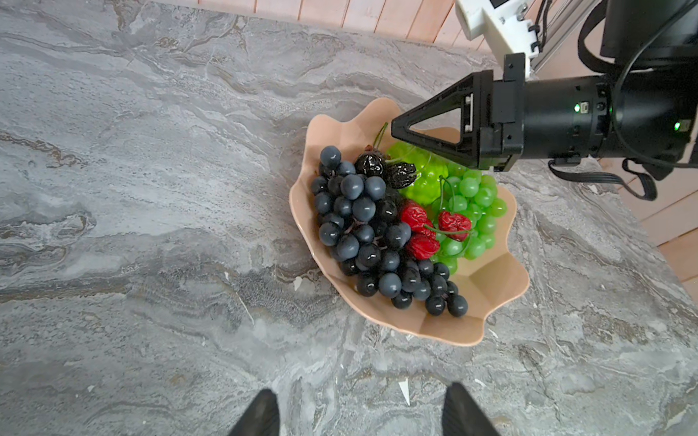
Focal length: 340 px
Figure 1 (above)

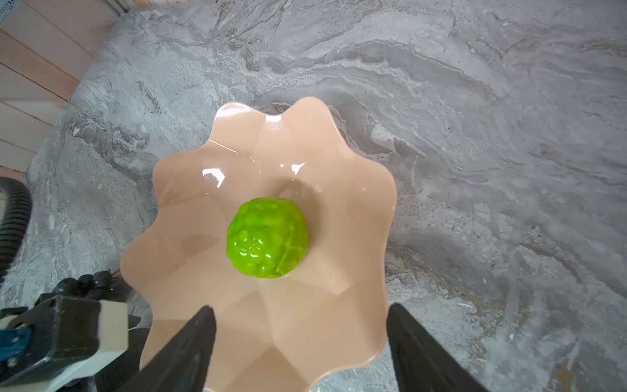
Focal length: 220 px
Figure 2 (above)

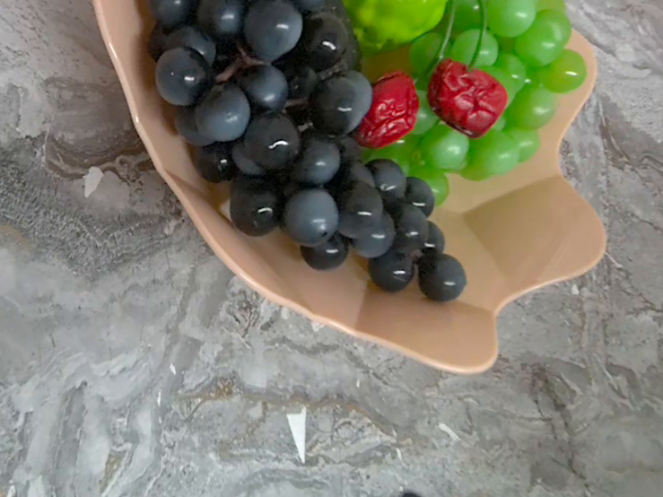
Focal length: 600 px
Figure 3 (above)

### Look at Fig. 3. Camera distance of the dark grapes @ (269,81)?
In camera coordinates, the dark grapes @ (269,81) has a depth of 0.198 meters.

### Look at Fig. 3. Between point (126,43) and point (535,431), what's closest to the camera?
Between point (126,43) and point (535,431), the lens is nearest to point (126,43).

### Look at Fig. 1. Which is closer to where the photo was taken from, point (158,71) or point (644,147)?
Of point (158,71) and point (644,147), the shallower in depth is point (644,147).

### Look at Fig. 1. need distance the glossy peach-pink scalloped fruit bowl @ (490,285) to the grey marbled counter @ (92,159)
Taking depth into account, the glossy peach-pink scalloped fruit bowl @ (490,285) and the grey marbled counter @ (92,159) are 0.387 meters apart.

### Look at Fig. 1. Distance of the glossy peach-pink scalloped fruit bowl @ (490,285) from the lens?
The z-distance from the camera to the glossy peach-pink scalloped fruit bowl @ (490,285) is 0.339 meters.

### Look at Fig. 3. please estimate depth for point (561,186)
The camera sees point (561,186) at a depth of 0.318 meters.

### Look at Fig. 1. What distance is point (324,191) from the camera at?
Point (324,191) appears at a camera distance of 0.302 meters.

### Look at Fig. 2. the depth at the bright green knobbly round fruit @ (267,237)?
From the lens, the bright green knobbly round fruit @ (267,237) is about 0.168 meters away.

